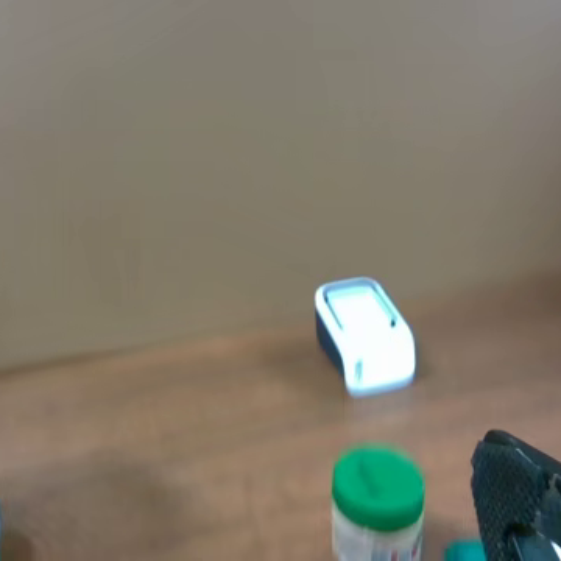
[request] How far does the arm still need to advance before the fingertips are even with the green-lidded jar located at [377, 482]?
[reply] 19.6cm
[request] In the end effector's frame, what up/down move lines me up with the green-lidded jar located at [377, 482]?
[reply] 22.2cm down
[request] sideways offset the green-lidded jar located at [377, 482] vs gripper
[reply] 11.9cm to the right
